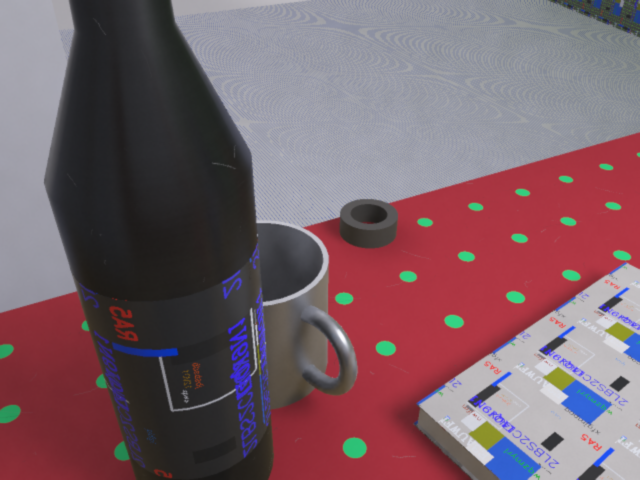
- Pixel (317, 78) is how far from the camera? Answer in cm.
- Around 330.6 centimeters.
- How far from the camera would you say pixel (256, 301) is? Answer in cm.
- Roughly 24.7 centimeters.
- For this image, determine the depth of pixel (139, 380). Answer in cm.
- It's about 23.5 centimeters away.
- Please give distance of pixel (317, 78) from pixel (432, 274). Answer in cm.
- About 299.9 centimeters, straight-line.
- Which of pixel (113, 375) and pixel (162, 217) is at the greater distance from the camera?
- pixel (113, 375)
